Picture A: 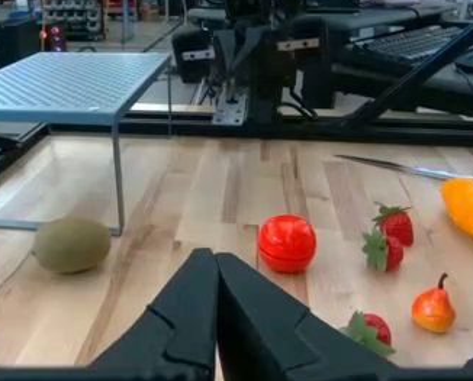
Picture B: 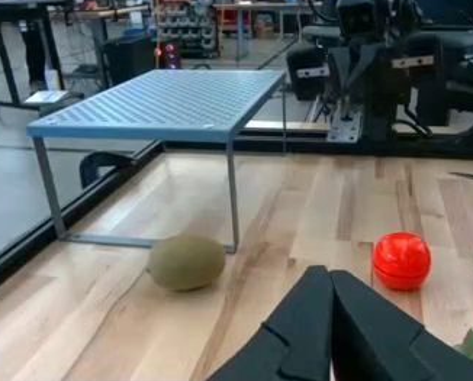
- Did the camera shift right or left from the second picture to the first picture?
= right
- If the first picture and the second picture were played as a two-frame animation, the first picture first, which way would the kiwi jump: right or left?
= right
